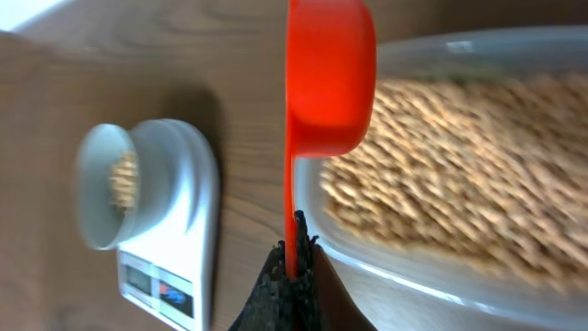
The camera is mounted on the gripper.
* **proximity winner the surface at (437, 207) vs the surface at (56, 165):** The surface at (437, 207).
* **distance from camera to the surface at (122, 284):** 40 centimetres.
* **foreground pick, the surface at (535, 22) vs the surface at (497, 111):** The surface at (497, 111).
* **measured depth of the surface at (65, 17):** 61 centimetres.
* **Euclidean the surface at (65, 17)–the surface at (437, 207):** 75 centimetres.
